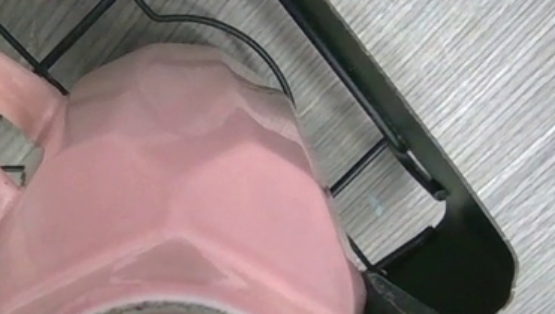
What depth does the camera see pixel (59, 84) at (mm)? About 206 millimetres from the camera.
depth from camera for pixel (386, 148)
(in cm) The camera is 23.5 centimetres from pixel (386, 148).
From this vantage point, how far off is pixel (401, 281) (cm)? It's about 21.4 centimetres away.
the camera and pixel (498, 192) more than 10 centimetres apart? yes
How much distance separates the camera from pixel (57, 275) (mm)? The depth is 98 millimetres.
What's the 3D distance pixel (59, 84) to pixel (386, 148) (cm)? 11.4 centimetres or so.
